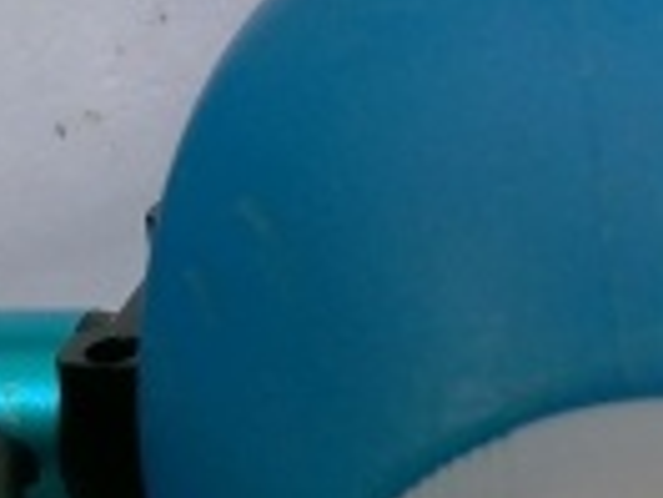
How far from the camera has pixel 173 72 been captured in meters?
0.22

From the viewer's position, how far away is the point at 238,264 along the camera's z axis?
0.09m

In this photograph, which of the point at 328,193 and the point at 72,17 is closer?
the point at 328,193

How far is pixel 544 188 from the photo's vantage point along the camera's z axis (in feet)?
0.26

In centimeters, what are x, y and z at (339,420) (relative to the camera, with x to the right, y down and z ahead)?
(0.1, 1.2, 8.0)

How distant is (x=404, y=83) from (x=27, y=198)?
6.43 inches

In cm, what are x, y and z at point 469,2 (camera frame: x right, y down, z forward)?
(1.1, -2.0, 8.6)

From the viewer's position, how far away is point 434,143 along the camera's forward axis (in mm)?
82

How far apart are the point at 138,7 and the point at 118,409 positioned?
134 millimetres

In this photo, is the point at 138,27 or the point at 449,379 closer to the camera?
the point at 449,379

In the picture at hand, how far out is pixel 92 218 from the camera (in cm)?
23.3

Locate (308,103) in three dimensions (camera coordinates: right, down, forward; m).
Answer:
(-0.002, -0.012, 0.087)

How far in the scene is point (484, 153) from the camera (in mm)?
81

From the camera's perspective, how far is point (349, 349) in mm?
81

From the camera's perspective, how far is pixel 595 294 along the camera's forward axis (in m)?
0.08

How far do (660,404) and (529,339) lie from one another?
0.01m

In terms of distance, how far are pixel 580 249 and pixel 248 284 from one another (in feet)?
0.09

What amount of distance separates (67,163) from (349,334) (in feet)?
0.53

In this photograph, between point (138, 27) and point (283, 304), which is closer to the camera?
point (283, 304)

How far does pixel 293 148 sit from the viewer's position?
87mm

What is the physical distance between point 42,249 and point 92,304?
1.5 cm
